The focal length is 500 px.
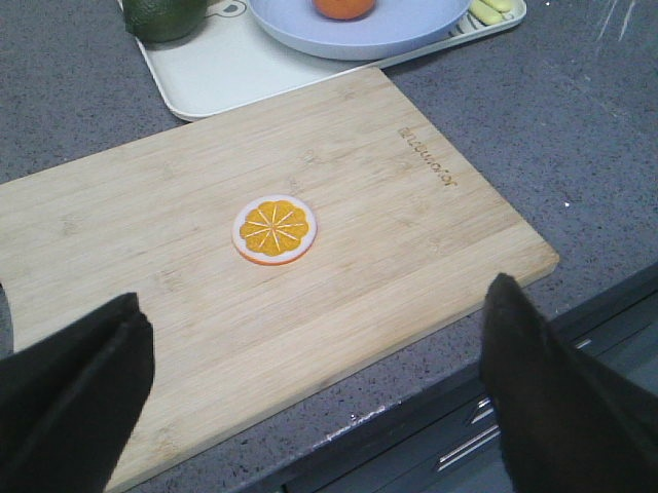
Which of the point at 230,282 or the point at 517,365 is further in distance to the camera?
the point at 230,282

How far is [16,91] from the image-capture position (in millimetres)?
462

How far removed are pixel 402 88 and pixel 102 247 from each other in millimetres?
280

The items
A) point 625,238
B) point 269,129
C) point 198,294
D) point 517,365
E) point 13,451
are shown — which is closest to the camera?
point 13,451

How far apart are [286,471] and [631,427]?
24.0cm

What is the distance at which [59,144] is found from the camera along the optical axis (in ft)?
1.37

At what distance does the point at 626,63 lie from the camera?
461 mm

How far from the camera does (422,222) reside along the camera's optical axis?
1.136 ft

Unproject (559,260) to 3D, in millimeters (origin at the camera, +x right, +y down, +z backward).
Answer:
(148, 24, -327)

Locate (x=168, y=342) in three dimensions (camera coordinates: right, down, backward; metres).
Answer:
(-0.094, 0.069, -0.294)

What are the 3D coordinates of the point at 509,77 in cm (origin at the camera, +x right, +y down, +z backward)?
(16.1, -13.1, -45.4)

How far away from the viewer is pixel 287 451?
0.879 feet

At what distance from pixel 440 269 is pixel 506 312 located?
22.9 cm

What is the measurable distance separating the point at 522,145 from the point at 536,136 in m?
0.02

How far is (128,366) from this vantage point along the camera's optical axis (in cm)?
9.2

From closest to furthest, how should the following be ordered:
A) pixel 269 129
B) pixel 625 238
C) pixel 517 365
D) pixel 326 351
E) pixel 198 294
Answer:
pixel 517 365 → pixel 326 351 → pixel 198 294 → pixel 625 238 → pixel 269 129

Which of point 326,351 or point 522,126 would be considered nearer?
point 326,351

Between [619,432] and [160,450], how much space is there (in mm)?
245

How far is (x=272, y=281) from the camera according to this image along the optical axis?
31.9 centimetres

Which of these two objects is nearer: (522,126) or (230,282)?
(230,282)

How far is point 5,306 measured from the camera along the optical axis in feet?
1.07

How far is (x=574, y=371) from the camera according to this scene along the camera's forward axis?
0.253ft

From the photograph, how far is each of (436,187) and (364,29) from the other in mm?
224
